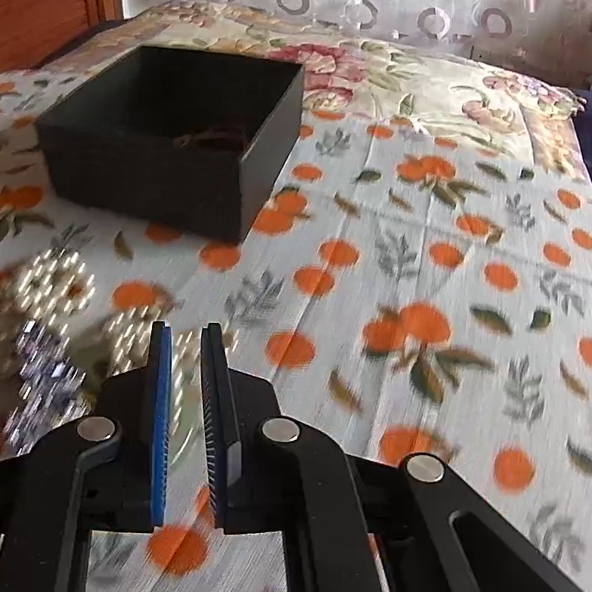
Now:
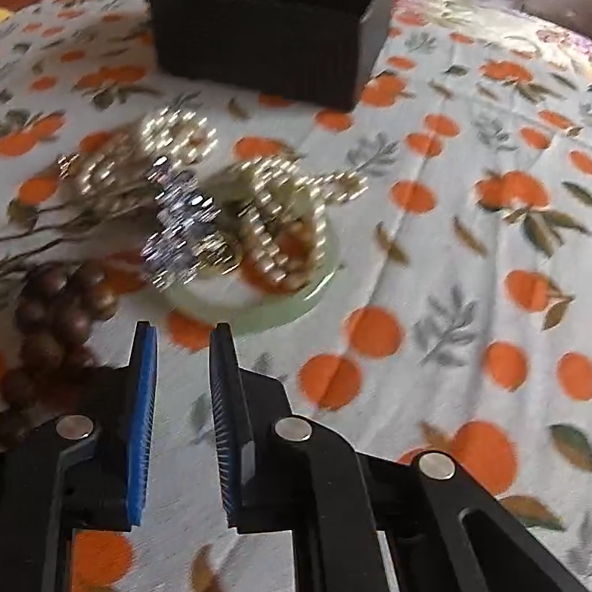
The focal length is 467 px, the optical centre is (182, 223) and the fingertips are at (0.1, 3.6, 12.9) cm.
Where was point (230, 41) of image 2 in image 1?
[115, 176]
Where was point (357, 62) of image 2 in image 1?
[240, 200]
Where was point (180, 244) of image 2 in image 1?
[40, 420]
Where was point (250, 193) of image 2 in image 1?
[113, 360]
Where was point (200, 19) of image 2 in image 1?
[84, 154]
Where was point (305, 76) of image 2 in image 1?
[189, 212]
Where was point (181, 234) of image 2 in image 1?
[43, 407]
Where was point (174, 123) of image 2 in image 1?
[54, 271]
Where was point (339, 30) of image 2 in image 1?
[218, 173]
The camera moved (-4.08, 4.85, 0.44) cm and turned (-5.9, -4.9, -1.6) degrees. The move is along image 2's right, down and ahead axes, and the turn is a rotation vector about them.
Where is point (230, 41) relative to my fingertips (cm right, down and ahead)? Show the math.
In image 1: (115, 176)
Lens distortion: too large to triangulate
Estimated depth ≈ 24.5 cm
Right of the camera ≈ 2.7 cm
Down from the camera ≈ -10.1 cm
From the fingertips = (right, down, depth) - fingertips = (2.7, -10.1, 24.5) - (0.1, 3.6, 12.9) = (2.6, -13.7, 11.6) cm
Between the fingers? no
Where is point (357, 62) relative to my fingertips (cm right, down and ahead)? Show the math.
In image 1: (240, 200)
Lens distortion: too large to triangulate
Estimated depth ≈ 21.3 cm
Right of the camera ≈ 8.8 cm
Down from the camera ≈ -8.1 cm
From the fingertips = (right, down, depth) - fingertips = (8.8, -8.1, 21.3) - (0.1, 3.6, 12.9) = (8.7, -11.7, 8.4) cm
Between the fingers? no
